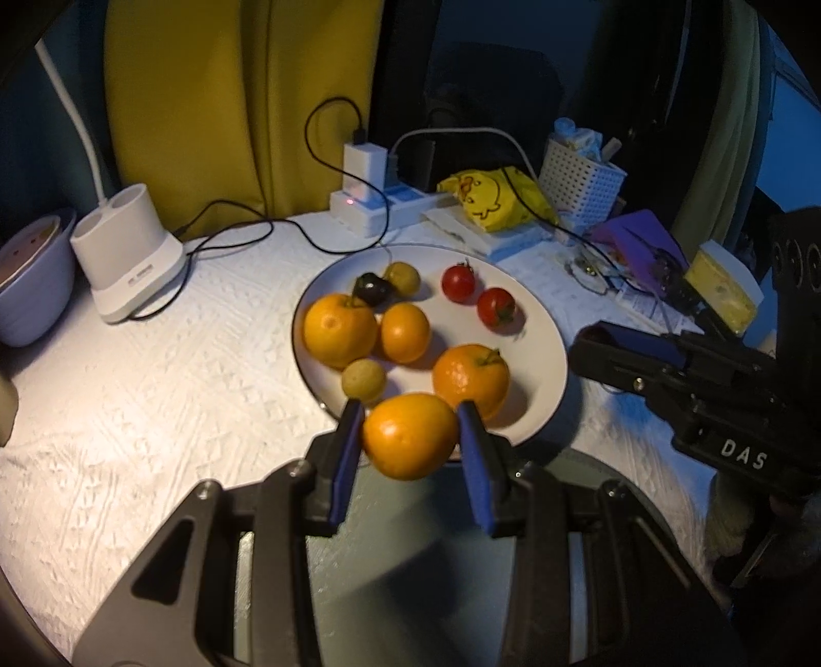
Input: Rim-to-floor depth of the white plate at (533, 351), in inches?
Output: 0.9 inches
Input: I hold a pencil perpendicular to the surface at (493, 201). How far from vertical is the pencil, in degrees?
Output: 59°
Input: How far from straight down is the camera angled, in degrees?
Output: 43°
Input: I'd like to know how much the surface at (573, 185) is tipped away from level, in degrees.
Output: 88°
